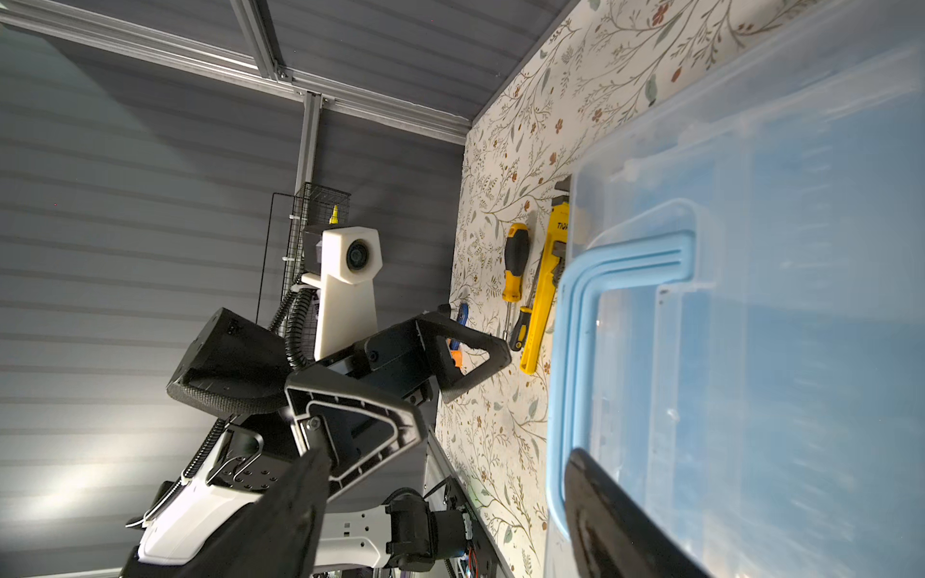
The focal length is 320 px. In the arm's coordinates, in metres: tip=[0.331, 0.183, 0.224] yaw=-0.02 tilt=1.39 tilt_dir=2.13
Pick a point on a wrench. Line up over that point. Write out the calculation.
Wrench: pixel (543, 295)
Where the gripper would land: (864, 465)
Error right in the image ≈ -0.202 m
Error up in the image ≈ 0.179 m
Image right, in the arm's axes = (cos(yaw), sin(yaw)) = (cos(-0.02), sin(-0.02)) = (1.000, -0.020)
Image up, in the arm's axes = (-sin(yaw), cos(yaw)) = (0.020, 1.000)
Move = error right · image right + error up · image up = -0.202 · (1.000, -0.020) + 0.179 · (0.020, 1.000) = (-0.198, 0.183) m
Target = tip + move = (0.331, 0.183) + (-0.198, 0.183) = (0.133, 0.366) m
Distance to move = √((-0.198)² + 0.183²) = 0.270 m
Lined up to begin with (within 0.02 m)? 0.270 ≥ 0.02, so no
